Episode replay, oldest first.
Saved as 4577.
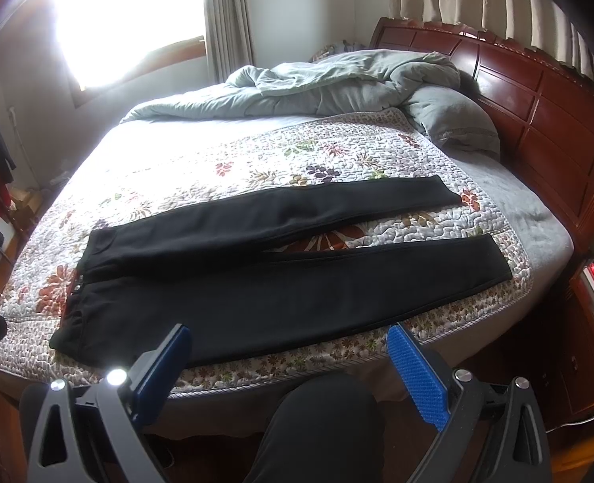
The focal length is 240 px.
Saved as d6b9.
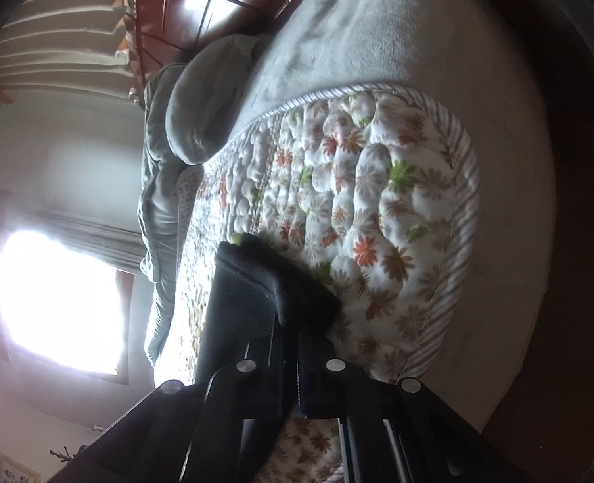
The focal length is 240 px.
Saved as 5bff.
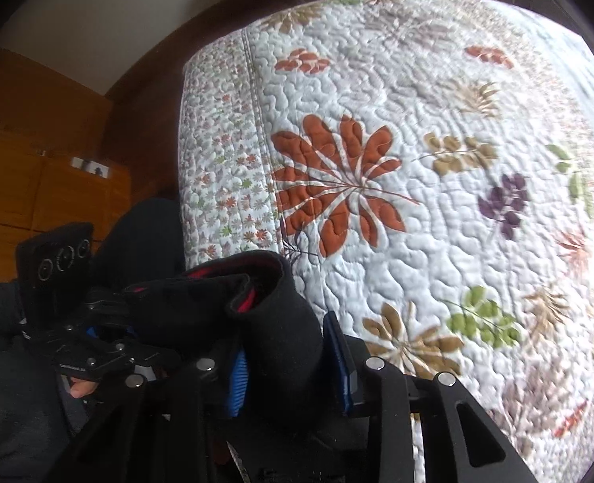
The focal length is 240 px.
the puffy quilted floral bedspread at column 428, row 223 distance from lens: 221 millimetres
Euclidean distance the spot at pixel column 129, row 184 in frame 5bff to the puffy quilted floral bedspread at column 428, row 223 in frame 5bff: 1563 millimetres
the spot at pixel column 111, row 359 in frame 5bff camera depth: 123 millimetres
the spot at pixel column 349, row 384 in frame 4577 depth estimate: 253 millimetres
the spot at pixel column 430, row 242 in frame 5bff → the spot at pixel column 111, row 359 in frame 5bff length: 298 millimetres
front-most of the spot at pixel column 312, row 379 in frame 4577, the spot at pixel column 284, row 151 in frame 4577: the spot at pixel column 312, row 379 in frame 4577
